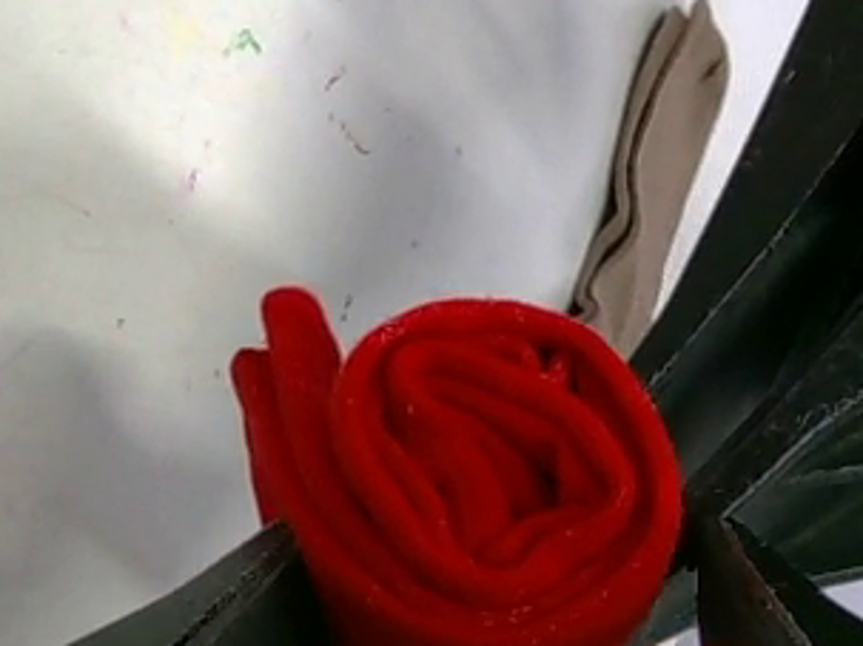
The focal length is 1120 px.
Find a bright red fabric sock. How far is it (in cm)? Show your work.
Position in the image: (468, 476)
Endpoints: (318, 590), (677, 468)
Span in pixels = √((677 - 318)² + (590 - 468)²) = 379 px
True span ≈ 4.1 cm
Depth = focal length · true span / span in pixels = 1120 · 4.1 / 379 = 12.1 cm
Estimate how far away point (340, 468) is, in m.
0.122
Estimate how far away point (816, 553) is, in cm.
18.0
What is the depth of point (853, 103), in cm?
16.1
